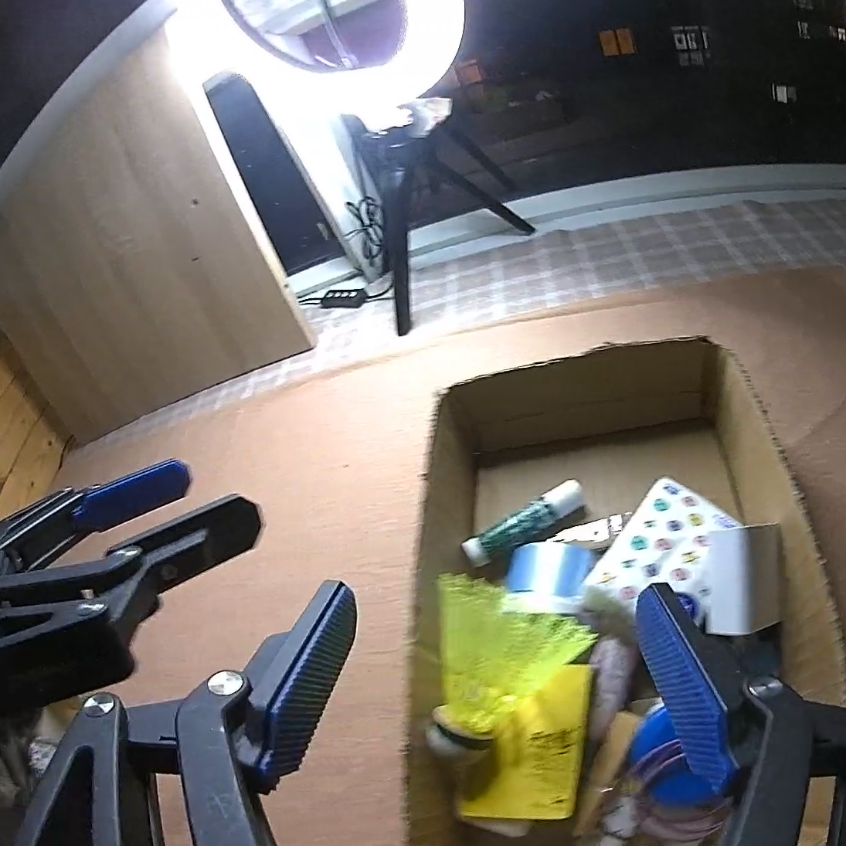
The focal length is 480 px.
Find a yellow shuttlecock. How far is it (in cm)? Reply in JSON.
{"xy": [497, 657], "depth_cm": 16.8}
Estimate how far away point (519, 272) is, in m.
0.45
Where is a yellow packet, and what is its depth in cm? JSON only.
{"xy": [531, 769], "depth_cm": 17.1}
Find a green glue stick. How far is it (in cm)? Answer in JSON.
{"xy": [528, 525], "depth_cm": 25.8}
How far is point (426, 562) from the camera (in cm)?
22.3
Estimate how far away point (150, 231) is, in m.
0.37
